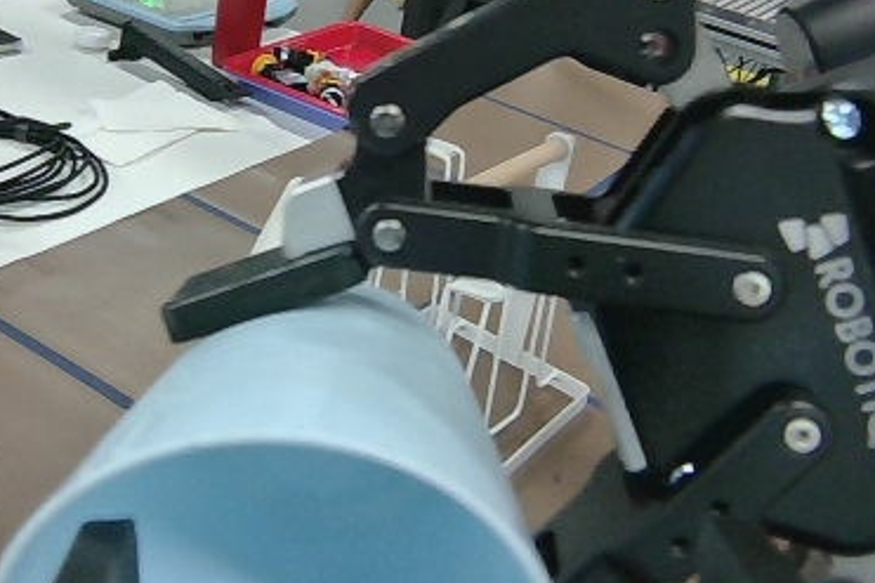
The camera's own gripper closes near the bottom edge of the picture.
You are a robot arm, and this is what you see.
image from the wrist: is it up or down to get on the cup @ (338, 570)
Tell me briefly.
Go down to aim at the cup @ (338, 570).
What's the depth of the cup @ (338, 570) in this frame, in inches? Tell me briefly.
Roughly 7.1 inches.
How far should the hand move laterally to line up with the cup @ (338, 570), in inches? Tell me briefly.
0.6 inches to the left, more or less.
